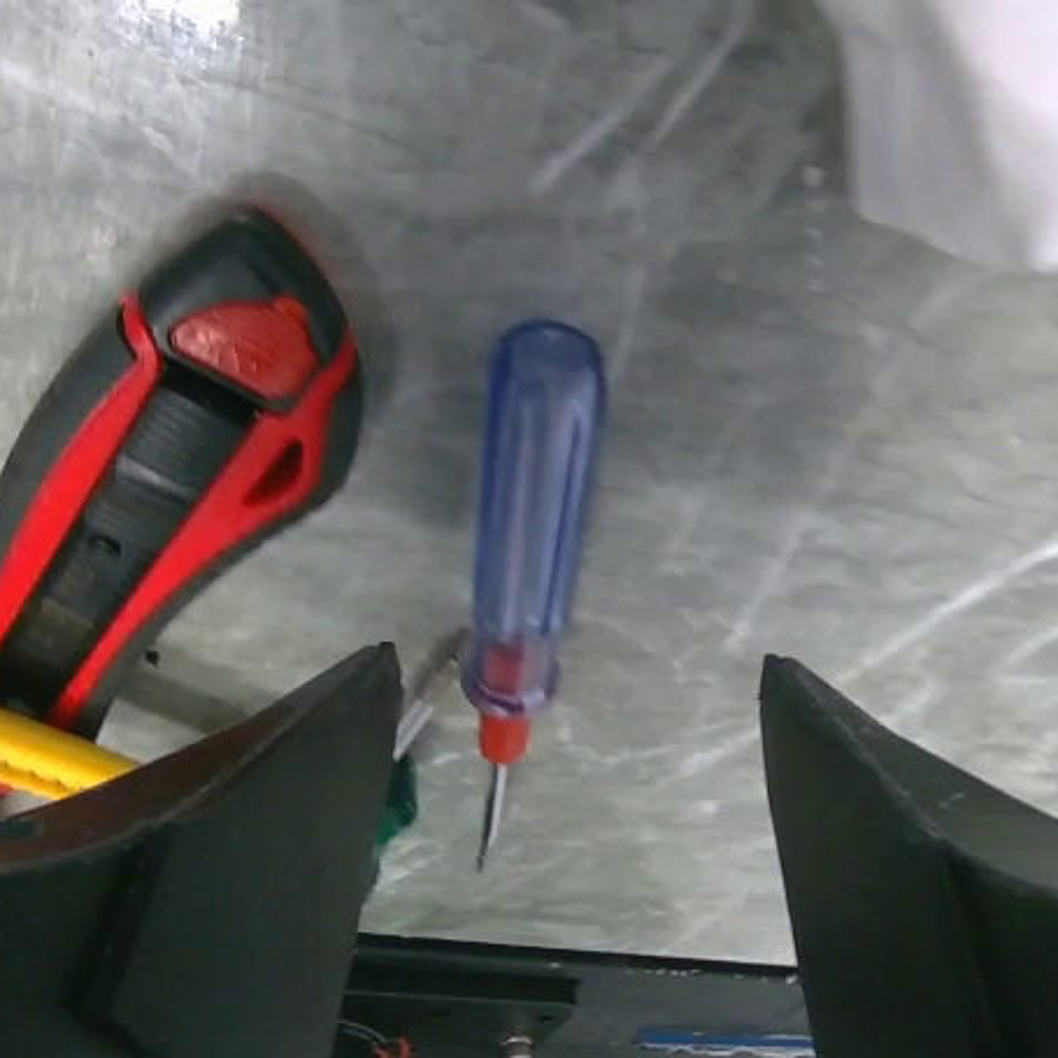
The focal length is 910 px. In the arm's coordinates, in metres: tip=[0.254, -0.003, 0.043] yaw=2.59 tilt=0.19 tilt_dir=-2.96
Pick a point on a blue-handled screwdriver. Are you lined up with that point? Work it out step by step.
Blue-handled screwdriver: at (531, 524)
Going straight down, the gripper lands at: (566, 578)
Gap right in the image ≈ -0.006 m
Gap up in the image ≈ 0.014 m
Image right, in the arm's axes = (cos(yaw), sin(yaw)) = (cos(2.59), sin(2.59)) = (-0.852, 0.524)
Image up, in the arm's axes = (-sin(yaw), cos(yaw)) = (-0.524, -0.852)
Move = gap right × image right + gap up × image up = -0.006 × (-0.852, 0.524) + 0.014 × (-0.524, -0.852) = (-0.002, -0.015) m
Goal = tip + move = (0.254, -0.003) + (-0.002, -0.015) = (0.252, -0.018) m
Distance to move = √((-0.002)² + (-0.015)²) = 0.015 m
Lined up (within 0.02 m)? 0.015 < 0.02, so yes
